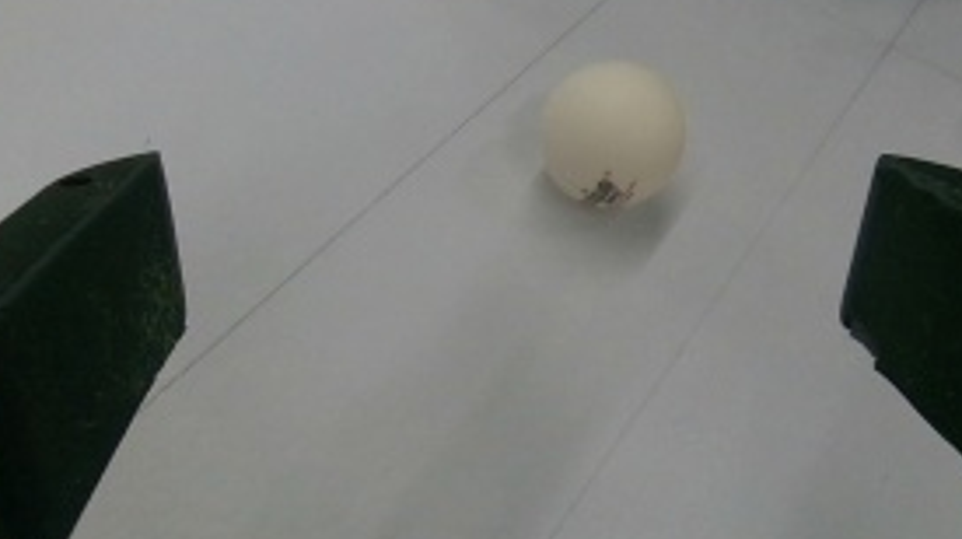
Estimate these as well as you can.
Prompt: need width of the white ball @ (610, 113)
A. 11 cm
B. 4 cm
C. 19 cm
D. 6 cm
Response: B. 4 cm

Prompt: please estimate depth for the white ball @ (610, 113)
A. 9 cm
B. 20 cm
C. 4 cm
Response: B. 20 cm

